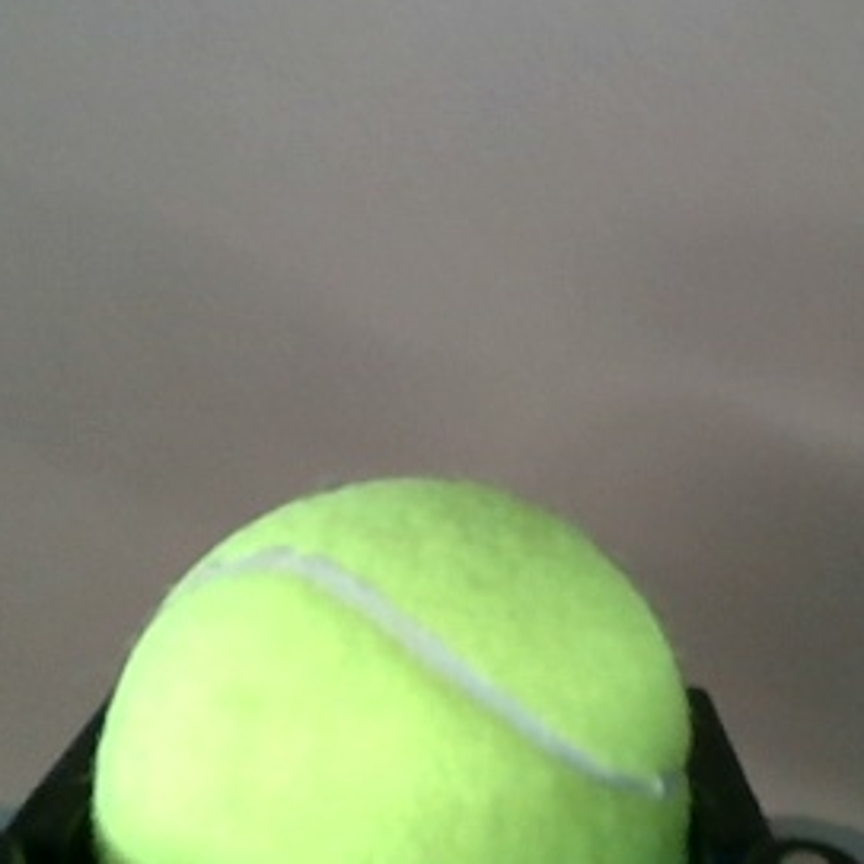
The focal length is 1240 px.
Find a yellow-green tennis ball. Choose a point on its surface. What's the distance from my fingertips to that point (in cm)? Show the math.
Where the fingertips would meet: pixel (420, 744), depth ≈ 16.4 cm
Yellow-green tennis ball: pixel (390, 801), depth ≈ 11.9 cm
Forward = object depth − fingertip depth = 11.9 − 16.4 = -4.5 cm
Right of the fingertips ≈ 0.0 cm
Down from the fingertips ≈ -1.1 cm
Total distance = √(forward² + right² + down²) = √((-4.5)² + 0.0² + (-1.1)²) = 4.6 cm
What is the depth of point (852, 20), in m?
0.241
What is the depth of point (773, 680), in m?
0.267
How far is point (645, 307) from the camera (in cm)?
26.1
